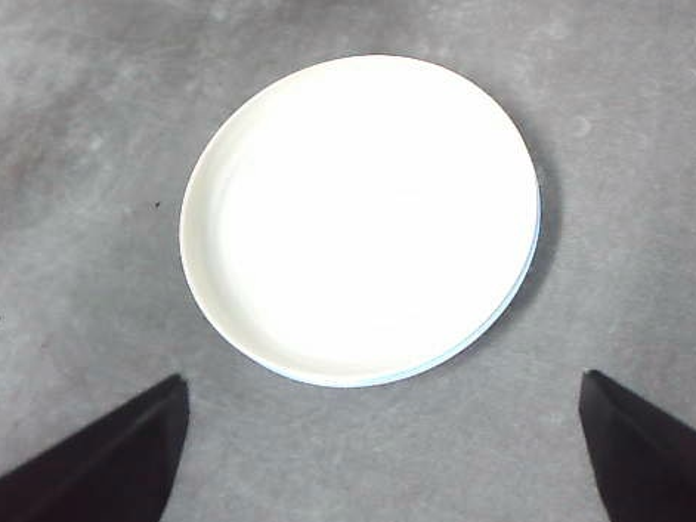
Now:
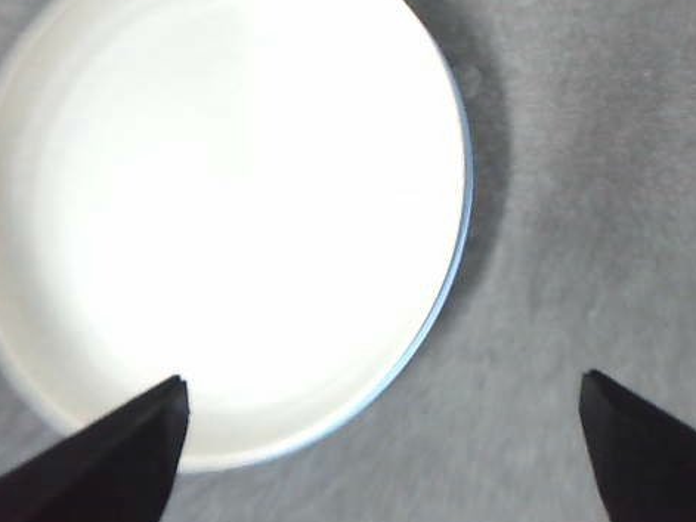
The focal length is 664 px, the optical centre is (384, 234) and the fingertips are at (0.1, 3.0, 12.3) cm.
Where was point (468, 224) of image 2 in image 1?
[531, 260]
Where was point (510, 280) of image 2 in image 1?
[554, 303]
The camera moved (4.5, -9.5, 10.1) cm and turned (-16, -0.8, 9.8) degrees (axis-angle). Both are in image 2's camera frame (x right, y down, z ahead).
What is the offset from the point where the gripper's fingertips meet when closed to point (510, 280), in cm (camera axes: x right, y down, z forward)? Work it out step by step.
Match in image 1: (554, 303)
Lens distortion: small
Without the rotation = (554, 303) rotated by (16, 0.8, -9.8) degrees = (560, 85)
Disparity in y = 85 - 280 = -195 px
Pixels from centre = 85 - 234 = -149 px
Depth = (focal length * move down - pixels from centre * move ahead) / disparity = (664 * (-9.5) - (-149) * 10.1) / (-195) = (-6308 - (-1504.9)) / (-195) = -4803.1 / (-195) = 24.6 cm
Right of the camera = (x - centre x) * depth / focal length = (510 - 384) * 24.6 / 664 = 4.7 cm
Down from the camera = (y - centre y) * depth / focal length = (280 - 234) * 24.6 / 664 = 1.7 cm
Offset = (right, down, depth) - fingertips = (4.7, 1.7, 24.6) - (0.1, 3.0, 12.3) = (4.6, -1.3, 12.3) cm
Between the fingers? no
